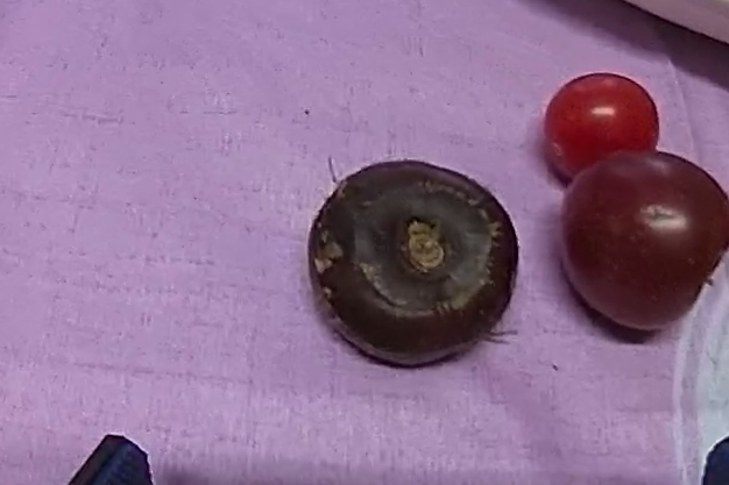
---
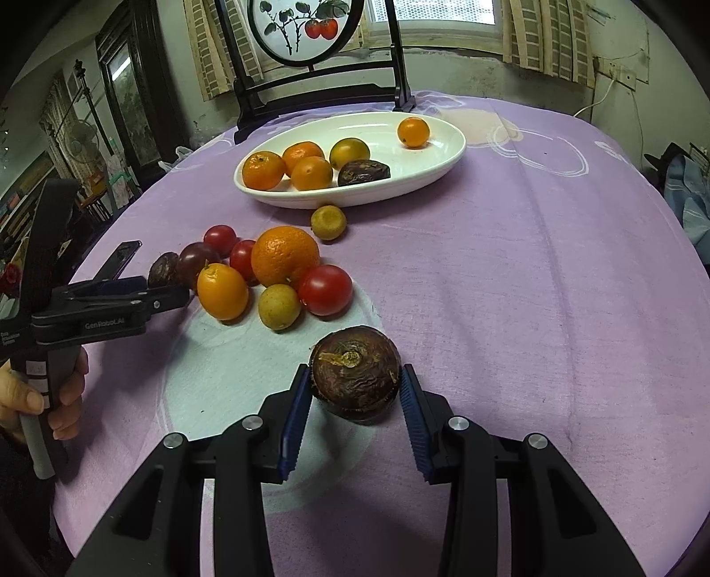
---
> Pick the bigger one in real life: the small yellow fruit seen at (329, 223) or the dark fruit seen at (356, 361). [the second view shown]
the dark fruit
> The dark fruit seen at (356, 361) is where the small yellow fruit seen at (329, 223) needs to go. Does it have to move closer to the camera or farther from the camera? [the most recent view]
closer
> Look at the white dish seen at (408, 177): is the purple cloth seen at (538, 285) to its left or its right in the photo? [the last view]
right
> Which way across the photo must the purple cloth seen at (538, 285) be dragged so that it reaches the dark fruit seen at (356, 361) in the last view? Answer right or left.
left
